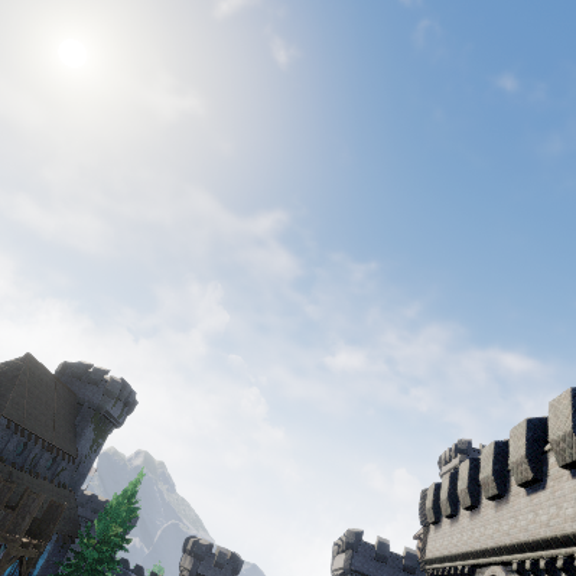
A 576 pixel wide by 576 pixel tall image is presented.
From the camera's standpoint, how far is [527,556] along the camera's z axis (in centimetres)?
1502

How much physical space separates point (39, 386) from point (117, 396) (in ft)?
37.5

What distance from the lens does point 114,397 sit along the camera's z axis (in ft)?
172

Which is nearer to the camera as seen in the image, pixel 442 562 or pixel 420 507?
pixel 442 562

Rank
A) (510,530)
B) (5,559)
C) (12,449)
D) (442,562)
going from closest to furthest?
(510,530)
(442,562)
(5,559)
(12,449)

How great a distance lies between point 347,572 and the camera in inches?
2079

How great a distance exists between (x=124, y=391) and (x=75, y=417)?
18.3 ft

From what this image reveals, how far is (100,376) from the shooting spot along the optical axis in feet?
172

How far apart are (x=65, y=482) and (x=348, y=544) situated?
101ft

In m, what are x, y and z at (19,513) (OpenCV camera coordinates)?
(-14.79, 12.12, 26.64)

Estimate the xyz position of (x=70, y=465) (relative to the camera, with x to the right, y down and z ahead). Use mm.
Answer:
(-22481, 17805, 49379)

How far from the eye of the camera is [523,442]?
15599 mm

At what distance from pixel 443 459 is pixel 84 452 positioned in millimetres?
48789

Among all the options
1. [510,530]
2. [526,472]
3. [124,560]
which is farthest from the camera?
[124,560]

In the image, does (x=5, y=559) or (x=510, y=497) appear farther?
(x=5, y=559)

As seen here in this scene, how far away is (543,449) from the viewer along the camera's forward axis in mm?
15134

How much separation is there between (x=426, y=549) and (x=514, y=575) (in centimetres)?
1135

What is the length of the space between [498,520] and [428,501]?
9492mm

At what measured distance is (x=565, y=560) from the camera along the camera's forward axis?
513 inches

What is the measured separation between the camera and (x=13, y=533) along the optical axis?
1030 inches

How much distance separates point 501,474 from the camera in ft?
58.5

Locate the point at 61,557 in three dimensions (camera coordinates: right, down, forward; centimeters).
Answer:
(-2183, 2542, 4709)

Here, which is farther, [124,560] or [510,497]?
[124,560]
